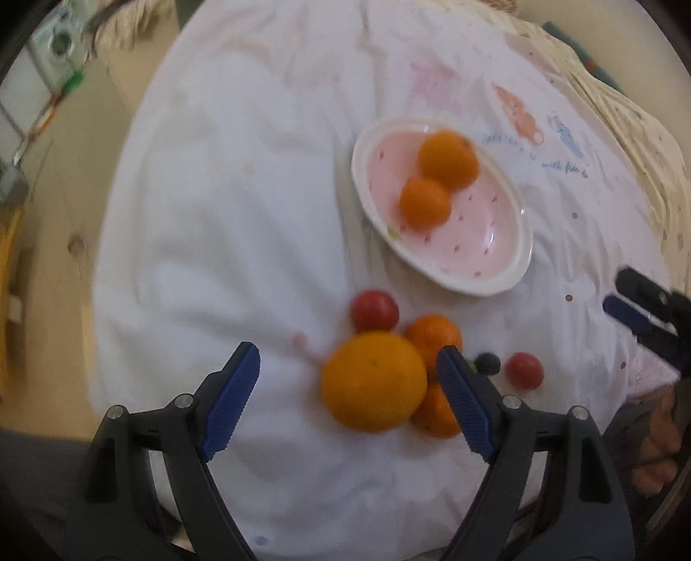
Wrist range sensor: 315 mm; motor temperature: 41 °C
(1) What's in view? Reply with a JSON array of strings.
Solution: ["pink and white dish", "large orange round object", "smaller orange round objects", "small red round objects", "small dark round objects", "white cloth with printed drawings", "gripper fingers with blue pads", "part of another gripper", "part of a hand", "floor"]
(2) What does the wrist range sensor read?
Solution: 315 mm
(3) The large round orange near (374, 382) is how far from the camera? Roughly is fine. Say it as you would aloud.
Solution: thirteen centimetres
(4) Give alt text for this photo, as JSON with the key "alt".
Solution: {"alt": "Round fruit-like objects and a pink and white dish on a white cloth, seen between gripper fingers"}
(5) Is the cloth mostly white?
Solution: Yes, mostly white.
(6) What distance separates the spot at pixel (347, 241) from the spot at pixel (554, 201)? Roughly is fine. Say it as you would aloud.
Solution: thirty-one centimetres
